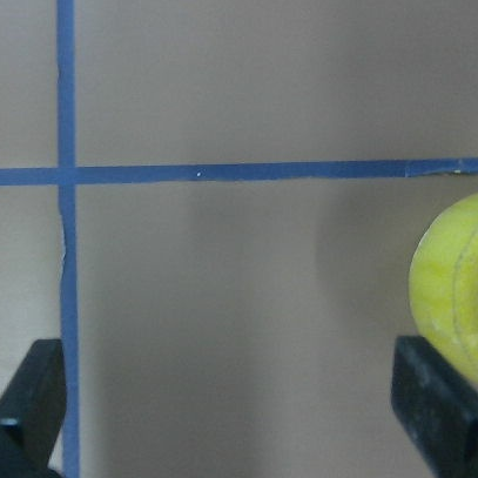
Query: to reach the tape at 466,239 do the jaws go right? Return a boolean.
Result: true
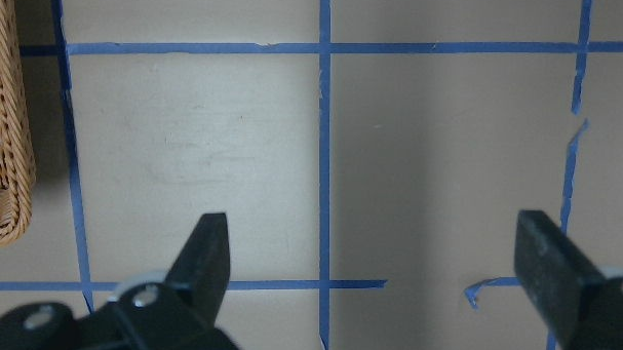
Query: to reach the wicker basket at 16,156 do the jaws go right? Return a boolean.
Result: false
